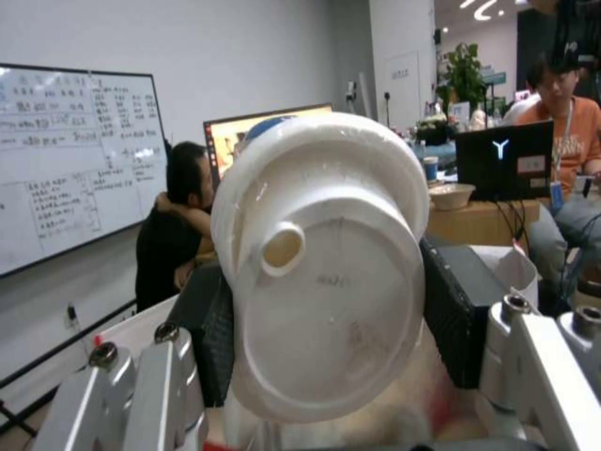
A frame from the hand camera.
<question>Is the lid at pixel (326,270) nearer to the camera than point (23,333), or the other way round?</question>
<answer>Pretty sure it's the lid at pixel (326,270).</answer>
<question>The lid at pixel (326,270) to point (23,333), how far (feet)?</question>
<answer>Roughly 8.2 ft in a straight line.</answer>
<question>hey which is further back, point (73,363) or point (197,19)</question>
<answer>Point (197,19) sits farther back.</answer>
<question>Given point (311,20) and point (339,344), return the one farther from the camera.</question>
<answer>The more distant is point (311,20).</answer>
